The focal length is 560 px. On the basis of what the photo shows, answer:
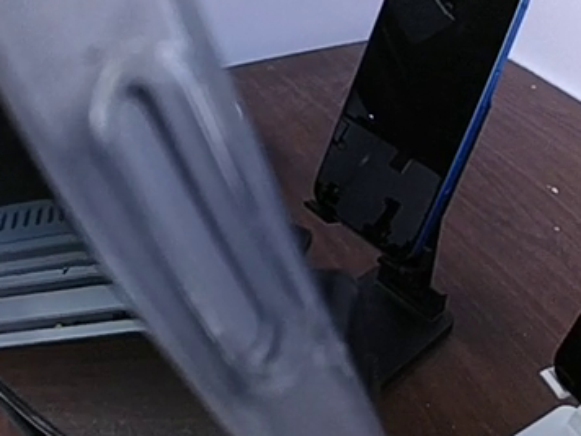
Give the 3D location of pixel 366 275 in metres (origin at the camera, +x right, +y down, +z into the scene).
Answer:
(0.051, 0.039, 0.374)

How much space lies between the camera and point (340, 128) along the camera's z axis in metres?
0.279

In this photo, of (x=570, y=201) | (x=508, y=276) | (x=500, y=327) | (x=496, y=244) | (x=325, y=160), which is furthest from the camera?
(x=570, y=201)

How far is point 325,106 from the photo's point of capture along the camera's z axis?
57.2 cm

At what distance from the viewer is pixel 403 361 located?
31.9cm

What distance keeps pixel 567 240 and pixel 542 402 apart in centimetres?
16.0

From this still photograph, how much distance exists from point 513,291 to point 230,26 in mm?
491

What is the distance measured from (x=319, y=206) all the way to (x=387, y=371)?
0.108 meters

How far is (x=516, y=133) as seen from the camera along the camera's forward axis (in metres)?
0.532

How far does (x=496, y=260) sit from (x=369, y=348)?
13.0cm

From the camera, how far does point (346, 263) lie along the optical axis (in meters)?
0.394

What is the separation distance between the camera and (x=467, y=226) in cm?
42.4

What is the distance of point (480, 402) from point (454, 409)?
1.7cm

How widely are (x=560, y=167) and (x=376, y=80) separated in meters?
0.311

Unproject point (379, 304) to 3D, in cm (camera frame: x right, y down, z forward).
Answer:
(5.7, 5.7, 35.5)

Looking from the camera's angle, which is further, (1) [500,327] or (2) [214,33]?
(2) [214,33]

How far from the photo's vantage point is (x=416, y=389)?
310mm

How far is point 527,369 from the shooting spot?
1.036ft

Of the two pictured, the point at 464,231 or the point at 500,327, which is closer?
the point at 500,327

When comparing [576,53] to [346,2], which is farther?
[346,2]

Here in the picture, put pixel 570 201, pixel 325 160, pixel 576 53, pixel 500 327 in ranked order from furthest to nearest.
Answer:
1. pixel 576 53
2. pixel 570 201
3. pixel 500 327
4. pixel 325 160

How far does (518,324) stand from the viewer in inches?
13.53

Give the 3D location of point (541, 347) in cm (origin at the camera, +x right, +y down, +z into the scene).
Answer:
(16.1, 8.6, 32.9)
